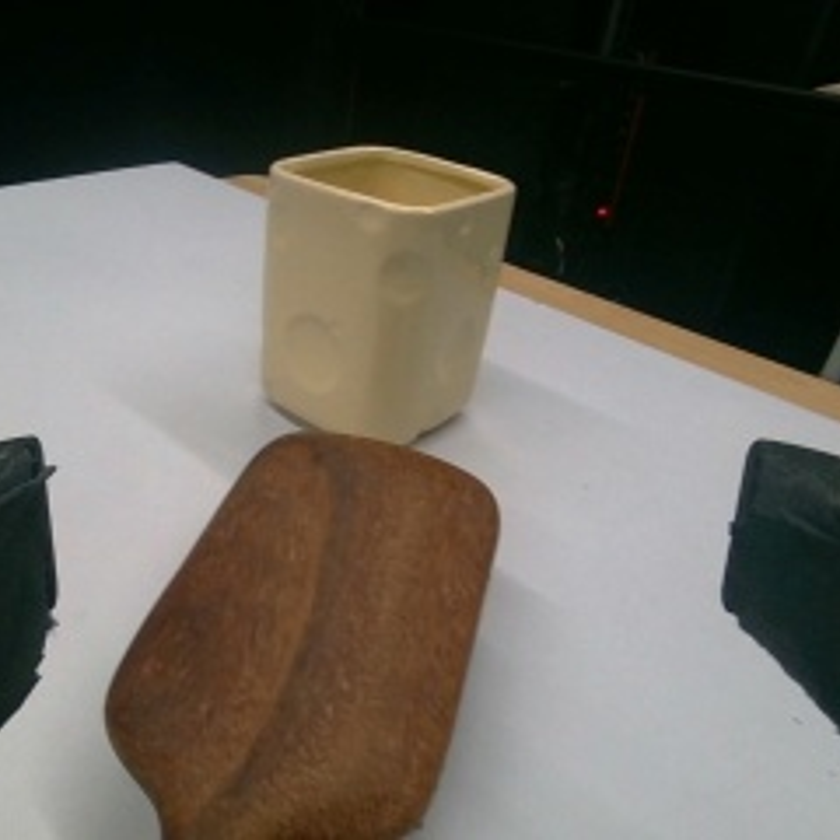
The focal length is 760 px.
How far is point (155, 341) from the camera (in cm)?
40.7
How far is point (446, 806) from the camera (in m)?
0.195
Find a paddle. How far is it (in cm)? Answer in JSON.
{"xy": [288, 680], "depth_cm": 17.5}
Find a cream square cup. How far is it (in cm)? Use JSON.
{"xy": [386, 218], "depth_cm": 27.1}
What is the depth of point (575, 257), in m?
1.986
